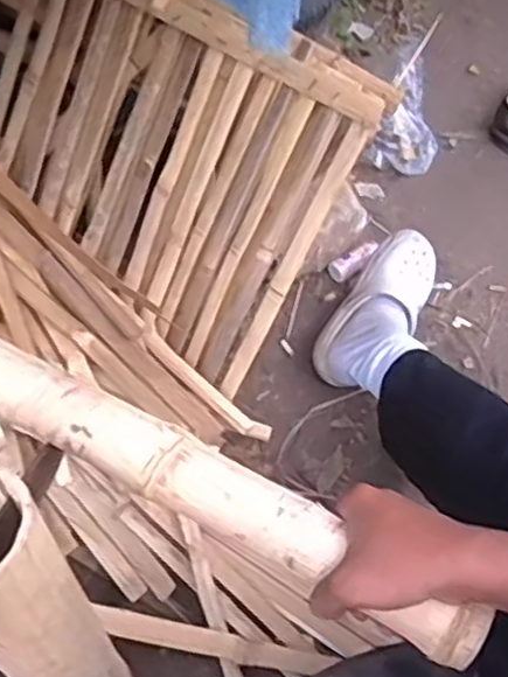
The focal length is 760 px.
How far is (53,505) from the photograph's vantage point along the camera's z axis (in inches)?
38.27

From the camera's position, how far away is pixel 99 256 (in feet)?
3.417

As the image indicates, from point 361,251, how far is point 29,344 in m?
0.524

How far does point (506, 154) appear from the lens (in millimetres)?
1377

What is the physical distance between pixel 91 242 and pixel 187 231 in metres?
0.147

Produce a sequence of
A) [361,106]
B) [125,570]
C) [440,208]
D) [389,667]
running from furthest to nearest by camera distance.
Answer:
[440,208] > [125,570] > [361,106] > [389,667]

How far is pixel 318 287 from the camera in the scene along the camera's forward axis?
3.928 feet

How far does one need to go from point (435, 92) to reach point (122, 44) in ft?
2.428

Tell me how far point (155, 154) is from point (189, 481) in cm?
58.0

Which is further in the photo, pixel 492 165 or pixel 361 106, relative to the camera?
pixel 492 165

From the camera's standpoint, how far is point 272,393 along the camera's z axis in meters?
1.102

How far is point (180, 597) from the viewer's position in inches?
36.10

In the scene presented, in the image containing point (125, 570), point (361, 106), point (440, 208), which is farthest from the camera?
point (440, 208)

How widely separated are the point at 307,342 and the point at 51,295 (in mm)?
364

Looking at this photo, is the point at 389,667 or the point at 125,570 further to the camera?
the point at 125,570

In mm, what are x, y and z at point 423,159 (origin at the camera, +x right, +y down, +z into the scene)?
(312, -331, 1371)

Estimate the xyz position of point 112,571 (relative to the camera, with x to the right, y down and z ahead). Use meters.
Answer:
(-0.166, 0.279, 0.943)

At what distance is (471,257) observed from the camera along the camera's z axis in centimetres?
124.1

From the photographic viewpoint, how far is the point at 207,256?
3.214 ft

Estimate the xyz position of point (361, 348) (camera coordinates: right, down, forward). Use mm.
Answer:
(147, 13, 1027)

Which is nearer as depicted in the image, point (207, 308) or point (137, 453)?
point (137, 453)

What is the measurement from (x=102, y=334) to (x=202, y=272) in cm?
14.8

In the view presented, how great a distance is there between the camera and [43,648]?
0.540 m
